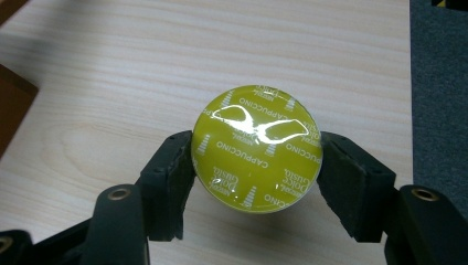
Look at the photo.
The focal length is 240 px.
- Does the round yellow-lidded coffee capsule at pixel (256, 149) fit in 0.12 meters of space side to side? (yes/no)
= yes
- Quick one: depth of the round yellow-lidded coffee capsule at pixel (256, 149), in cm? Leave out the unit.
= 8.8
